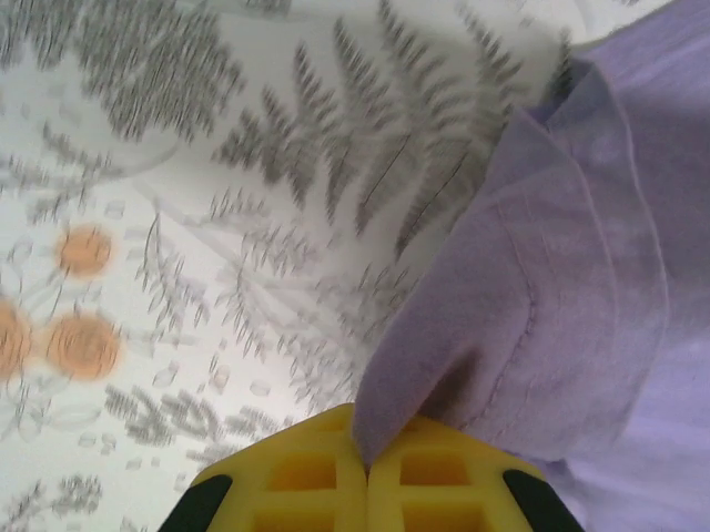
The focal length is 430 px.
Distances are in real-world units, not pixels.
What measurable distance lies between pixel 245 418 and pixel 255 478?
127 millimetres

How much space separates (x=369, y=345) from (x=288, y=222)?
6.1cm

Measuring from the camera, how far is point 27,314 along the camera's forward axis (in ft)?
0.564

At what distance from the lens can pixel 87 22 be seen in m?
0.160

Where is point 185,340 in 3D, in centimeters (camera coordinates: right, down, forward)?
(-7.1, 3.0, 17.7)

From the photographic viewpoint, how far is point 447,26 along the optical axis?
167 mm

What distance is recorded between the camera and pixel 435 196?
0.175 metres

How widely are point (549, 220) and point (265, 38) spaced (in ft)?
0.413

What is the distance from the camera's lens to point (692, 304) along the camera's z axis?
0.167 metres

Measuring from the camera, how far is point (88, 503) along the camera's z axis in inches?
7.20

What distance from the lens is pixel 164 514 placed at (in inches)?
7.29

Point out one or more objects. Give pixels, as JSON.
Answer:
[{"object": "purple shirt", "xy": [577, 288]}]

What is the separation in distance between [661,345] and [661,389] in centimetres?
2.0

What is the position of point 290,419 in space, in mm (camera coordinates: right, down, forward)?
(-29, 65, 183)

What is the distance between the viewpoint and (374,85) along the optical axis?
168 mm
